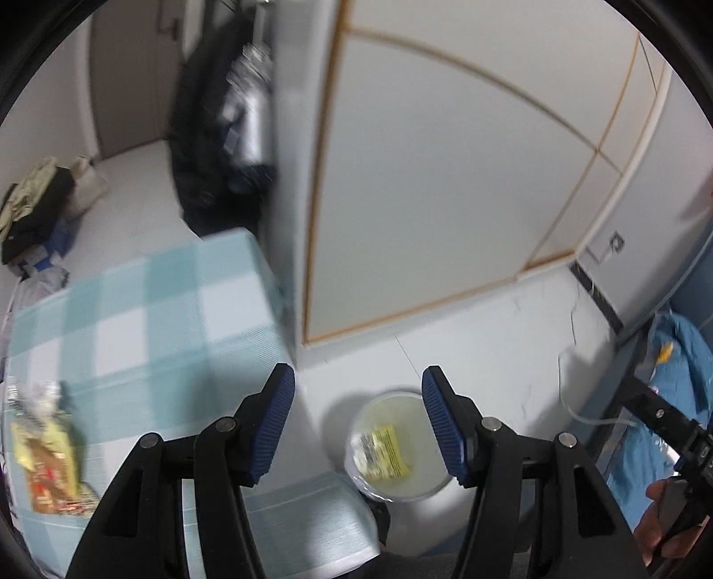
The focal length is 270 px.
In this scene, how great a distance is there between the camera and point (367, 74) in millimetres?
204

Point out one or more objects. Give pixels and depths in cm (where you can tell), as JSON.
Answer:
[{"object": "white cable", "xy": [592, 422]}, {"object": "blue bed", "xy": [686, 365]}, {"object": "yellow wrapper", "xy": [387, 451], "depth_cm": 54.9}, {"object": "round white trash bin", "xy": [398, 488], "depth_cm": 39.3}, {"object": "white crumpled tissue", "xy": [359, 461]}, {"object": "checked tablecloth", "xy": [147, 320], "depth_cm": 23.5}]

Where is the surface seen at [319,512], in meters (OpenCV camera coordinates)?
(-0.028, 0.164, 0.168)

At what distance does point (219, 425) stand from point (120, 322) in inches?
10.55

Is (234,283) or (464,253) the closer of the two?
(234,283)

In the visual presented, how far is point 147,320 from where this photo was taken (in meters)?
0.235

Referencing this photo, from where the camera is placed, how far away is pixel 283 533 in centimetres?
15.2

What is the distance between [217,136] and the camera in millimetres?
325

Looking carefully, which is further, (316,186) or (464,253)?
(464,253)

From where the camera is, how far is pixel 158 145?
1.404 m

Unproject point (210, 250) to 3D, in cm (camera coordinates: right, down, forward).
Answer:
(-18.1, -6.6, 30.4)

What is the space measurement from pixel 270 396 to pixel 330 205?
288mm

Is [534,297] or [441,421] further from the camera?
[534,297]

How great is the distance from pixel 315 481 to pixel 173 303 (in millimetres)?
231

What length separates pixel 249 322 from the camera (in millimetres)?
259

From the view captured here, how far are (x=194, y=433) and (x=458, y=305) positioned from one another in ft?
2.684

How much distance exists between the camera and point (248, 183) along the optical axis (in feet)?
1.203

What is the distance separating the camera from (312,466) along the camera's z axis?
0.191 meters
